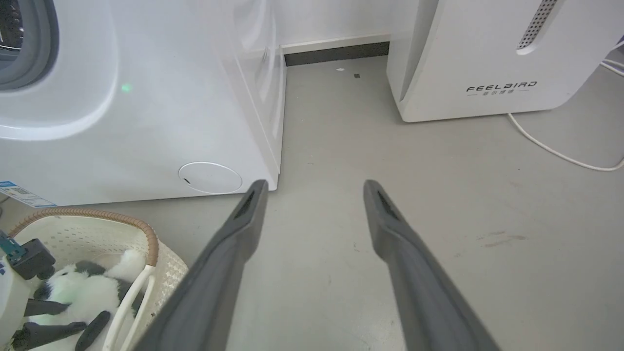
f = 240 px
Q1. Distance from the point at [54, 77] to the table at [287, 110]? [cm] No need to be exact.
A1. I don't see the table anywhere in the frame.

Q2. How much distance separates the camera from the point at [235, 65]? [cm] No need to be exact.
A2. 31 cm

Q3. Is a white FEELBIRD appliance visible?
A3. yes

